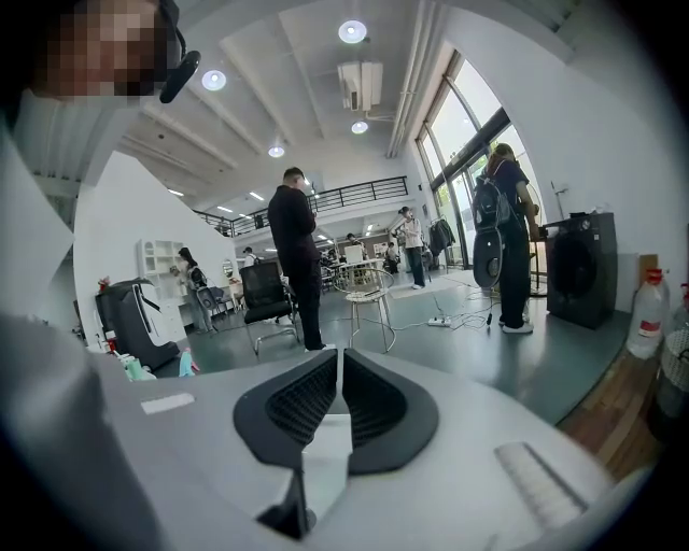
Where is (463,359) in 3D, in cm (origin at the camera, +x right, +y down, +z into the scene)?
(84.3, 62.3, 87.3)

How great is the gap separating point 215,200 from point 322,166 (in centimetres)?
509.2

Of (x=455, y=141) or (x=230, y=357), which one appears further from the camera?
(x=455, y=141)

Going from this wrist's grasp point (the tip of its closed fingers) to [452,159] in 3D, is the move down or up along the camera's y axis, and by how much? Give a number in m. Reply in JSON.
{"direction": "up", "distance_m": 2.695}

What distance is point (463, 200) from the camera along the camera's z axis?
3272 mm

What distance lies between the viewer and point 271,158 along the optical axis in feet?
18.75

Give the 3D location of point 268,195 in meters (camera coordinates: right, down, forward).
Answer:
(-3.375, -3.487, 6.957)

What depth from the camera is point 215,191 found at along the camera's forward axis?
5973 mm

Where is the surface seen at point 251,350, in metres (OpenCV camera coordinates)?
(-1.032, 0.946, 1.645)

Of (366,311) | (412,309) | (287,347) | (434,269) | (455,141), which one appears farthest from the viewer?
(434,269)

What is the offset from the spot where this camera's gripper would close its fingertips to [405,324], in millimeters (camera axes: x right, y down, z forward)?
(713, 548, 1541)

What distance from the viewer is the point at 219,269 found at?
3742 mm

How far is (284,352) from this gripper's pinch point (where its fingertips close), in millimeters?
1725

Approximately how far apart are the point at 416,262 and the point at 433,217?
8.512 ft

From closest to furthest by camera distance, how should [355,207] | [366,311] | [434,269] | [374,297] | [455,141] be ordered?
[374,297], [366,311], [455,141], [434,269], [355,207]

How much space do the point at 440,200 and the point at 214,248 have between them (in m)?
6.62

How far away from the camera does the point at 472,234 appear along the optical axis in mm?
3218

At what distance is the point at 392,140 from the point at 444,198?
2687 millimetres

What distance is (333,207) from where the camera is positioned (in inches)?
237.17

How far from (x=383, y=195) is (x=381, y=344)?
5672 mm

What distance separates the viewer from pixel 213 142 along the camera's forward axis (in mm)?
4044

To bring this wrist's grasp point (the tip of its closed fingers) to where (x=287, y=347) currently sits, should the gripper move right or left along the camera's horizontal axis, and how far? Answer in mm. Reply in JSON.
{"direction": "left", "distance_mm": 562}

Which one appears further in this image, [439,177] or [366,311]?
[439,177]

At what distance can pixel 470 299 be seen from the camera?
5.758 feet

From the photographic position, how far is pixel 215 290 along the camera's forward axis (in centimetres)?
337.3

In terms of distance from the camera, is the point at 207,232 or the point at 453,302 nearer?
the point at 453,302

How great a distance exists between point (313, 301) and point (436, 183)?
16.492 feet
